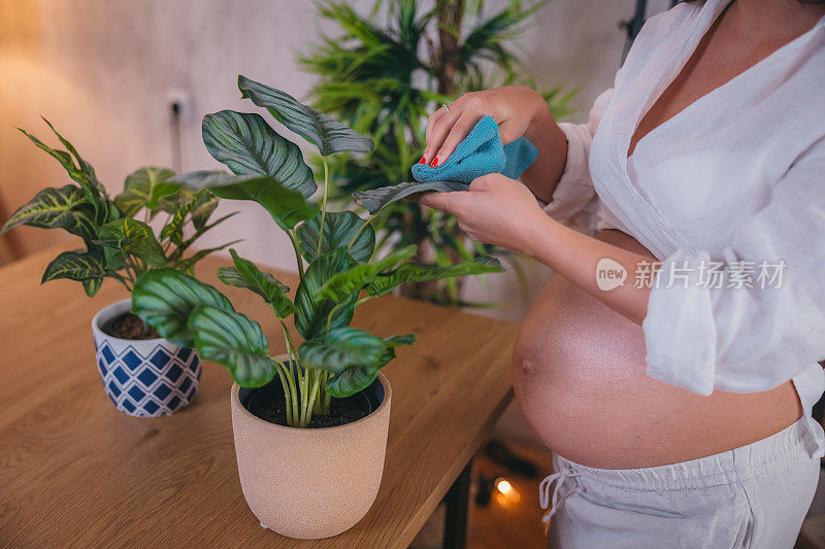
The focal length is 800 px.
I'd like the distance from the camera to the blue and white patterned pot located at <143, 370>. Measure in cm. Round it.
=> 94
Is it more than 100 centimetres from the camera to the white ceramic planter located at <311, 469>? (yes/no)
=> no
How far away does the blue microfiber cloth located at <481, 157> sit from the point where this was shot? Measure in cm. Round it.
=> 84
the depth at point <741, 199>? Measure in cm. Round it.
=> 81
